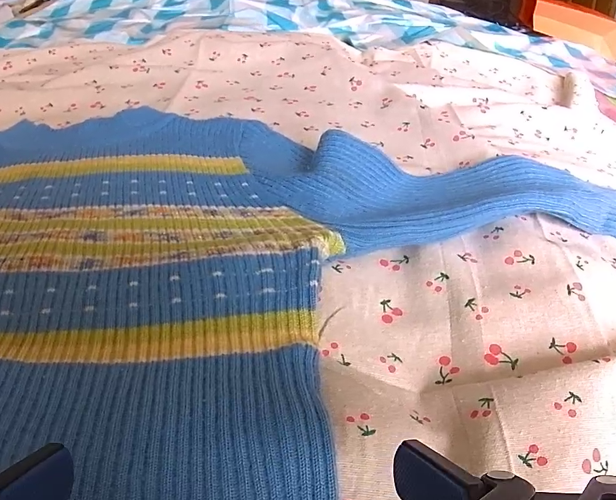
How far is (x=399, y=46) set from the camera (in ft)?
2.294

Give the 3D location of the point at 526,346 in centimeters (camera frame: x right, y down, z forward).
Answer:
(11.3, 4.5, 23.5)

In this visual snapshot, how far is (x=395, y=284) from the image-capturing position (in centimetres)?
28.6

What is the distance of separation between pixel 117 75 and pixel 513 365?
0.475m

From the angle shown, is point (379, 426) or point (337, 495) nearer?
point (337, 495)

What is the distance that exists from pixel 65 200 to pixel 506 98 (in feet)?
1.538

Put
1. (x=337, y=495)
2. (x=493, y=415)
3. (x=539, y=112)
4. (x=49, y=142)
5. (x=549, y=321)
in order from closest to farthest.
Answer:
(x=337, y=495)
(x=493, y=415)
(x=549, y=321)
(x=49, y=142)
(x=539, y=112)

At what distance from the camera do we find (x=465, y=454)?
18.5 cm

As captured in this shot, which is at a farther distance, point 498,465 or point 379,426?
point 379,426

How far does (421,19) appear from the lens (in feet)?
2.783

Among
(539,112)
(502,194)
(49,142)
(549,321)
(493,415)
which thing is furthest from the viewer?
(539,112)

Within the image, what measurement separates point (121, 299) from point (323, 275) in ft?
0.353

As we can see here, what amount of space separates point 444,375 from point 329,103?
1.016ft

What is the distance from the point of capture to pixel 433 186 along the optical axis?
346mm

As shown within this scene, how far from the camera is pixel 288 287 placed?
24.1cm

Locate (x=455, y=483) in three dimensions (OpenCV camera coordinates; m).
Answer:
(0.034, 0.049, 0.096)

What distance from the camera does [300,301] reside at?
0.235 m

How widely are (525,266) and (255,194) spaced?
171mm

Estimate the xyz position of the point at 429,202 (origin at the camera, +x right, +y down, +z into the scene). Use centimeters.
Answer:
(8.2, -3.3, 32.8)

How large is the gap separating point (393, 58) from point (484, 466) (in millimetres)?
597

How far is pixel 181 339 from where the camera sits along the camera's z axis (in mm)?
219

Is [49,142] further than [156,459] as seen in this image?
Yes

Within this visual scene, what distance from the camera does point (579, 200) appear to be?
30.2 cm
